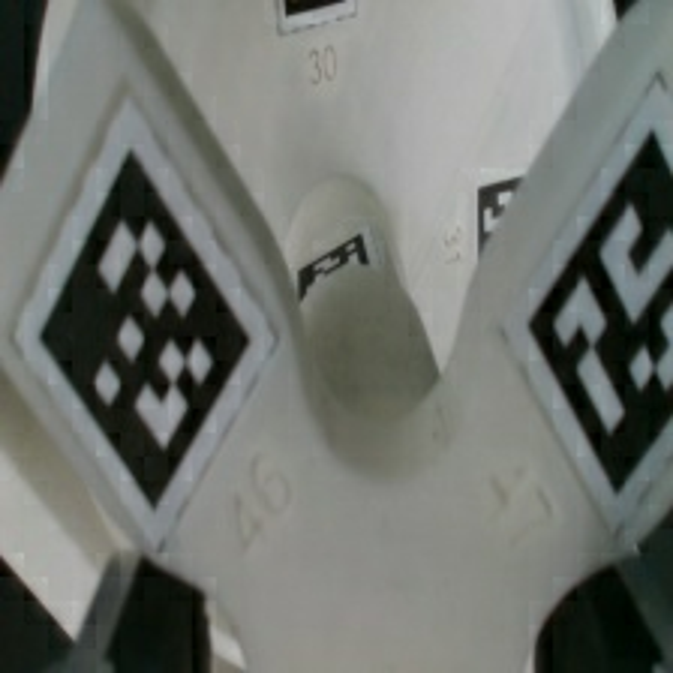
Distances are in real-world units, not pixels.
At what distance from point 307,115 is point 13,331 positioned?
4.44 inches

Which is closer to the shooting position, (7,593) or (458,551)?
(458,551)

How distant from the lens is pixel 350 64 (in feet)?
0.525

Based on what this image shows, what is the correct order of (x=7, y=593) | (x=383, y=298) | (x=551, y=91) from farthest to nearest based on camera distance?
(x=7, y=593), (x=551, y=91), (x=383, y=298)

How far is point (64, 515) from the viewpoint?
17.1 cm

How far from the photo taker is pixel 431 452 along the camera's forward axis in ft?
0.218

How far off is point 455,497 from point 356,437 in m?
0.015

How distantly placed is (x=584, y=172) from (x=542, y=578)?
32 mm

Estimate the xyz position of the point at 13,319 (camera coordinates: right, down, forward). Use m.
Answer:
(-0.043, -0.001, 0.063)

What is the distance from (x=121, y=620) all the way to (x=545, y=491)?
5.8 centimetres

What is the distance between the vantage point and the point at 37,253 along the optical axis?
6.1cm

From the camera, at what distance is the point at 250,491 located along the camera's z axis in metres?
0.066

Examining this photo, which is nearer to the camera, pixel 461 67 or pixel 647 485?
pixel 647 485

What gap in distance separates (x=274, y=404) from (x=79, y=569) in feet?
0.476

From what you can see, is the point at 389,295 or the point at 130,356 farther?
the point at 389,295

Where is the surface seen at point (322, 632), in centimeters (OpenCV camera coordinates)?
(-0.3, 2.5, 7.0)

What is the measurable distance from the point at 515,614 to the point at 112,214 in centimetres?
6.3

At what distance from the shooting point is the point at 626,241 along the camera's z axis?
61 mm

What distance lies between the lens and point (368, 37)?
6.24 inches

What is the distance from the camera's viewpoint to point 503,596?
0.069 m

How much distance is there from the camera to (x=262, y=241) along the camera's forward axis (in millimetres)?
65

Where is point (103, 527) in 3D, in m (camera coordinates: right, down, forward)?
(-0.090, 0.042, 0.181)

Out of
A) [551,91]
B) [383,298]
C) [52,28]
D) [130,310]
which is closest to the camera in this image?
[130,310]
